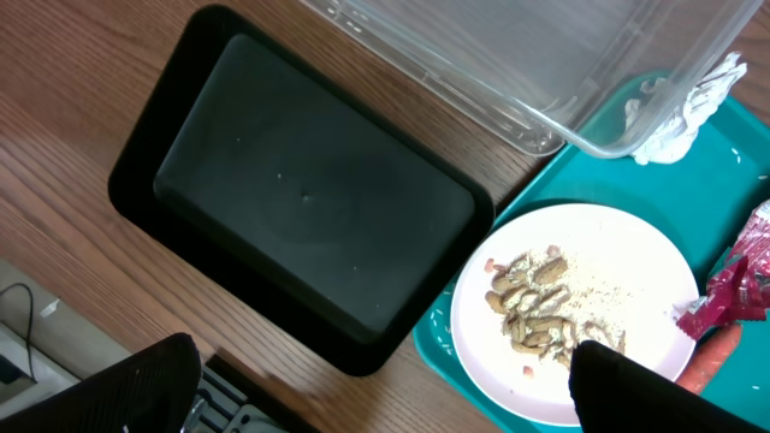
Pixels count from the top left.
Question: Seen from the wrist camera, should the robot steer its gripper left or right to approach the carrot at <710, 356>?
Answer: Right

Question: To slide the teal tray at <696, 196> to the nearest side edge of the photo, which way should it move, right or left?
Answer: Right

